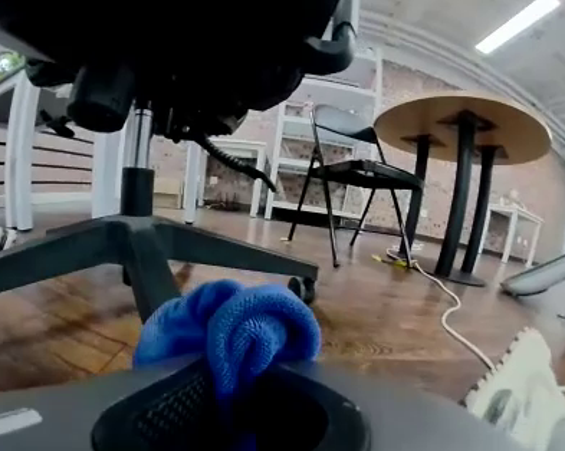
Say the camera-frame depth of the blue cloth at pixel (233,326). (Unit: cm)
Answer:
The depth is 6 cm.
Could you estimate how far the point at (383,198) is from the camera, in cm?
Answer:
Somewhere near 279 cm.
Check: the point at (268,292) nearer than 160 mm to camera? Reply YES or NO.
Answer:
YES
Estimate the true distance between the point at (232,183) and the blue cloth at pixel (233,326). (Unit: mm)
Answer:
Estimated: 2771 mm.
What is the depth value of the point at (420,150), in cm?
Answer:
126 cm from the camera.
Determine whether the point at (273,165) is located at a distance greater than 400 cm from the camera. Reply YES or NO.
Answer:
NO
